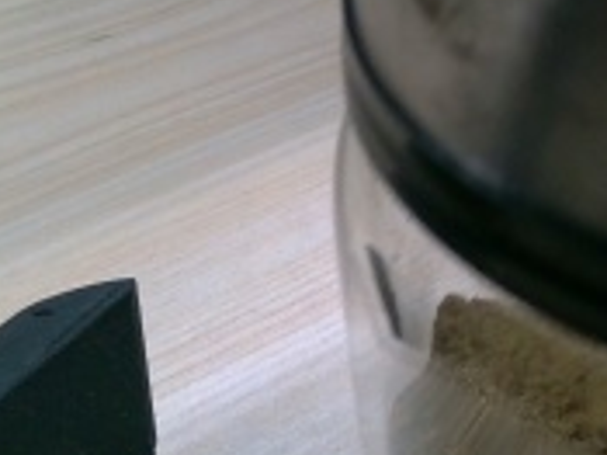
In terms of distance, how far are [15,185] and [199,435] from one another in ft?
0.26

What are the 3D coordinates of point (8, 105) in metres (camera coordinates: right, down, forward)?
(-0.070, -0.029, 0.199)

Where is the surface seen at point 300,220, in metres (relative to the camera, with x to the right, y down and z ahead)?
(0.000, -0.001, 0.160)

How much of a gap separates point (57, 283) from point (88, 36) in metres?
0.09

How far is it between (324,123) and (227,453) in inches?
3.35

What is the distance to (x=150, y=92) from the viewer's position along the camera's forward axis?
0.20 m

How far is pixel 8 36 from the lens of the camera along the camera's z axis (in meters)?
0.22

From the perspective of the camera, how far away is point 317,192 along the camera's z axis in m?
0.17

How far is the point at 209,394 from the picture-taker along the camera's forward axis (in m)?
0.13

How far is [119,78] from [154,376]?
93 mm

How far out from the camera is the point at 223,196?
168 mm

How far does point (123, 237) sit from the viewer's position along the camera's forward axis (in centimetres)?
16.3

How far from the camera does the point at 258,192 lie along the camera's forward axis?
0.551 ft

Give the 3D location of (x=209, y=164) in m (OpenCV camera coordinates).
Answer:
(-0.020, -0.014, 0.176)

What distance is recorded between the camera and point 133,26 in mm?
219

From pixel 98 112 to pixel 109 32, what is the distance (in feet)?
0.12

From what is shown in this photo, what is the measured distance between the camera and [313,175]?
16.9 cm
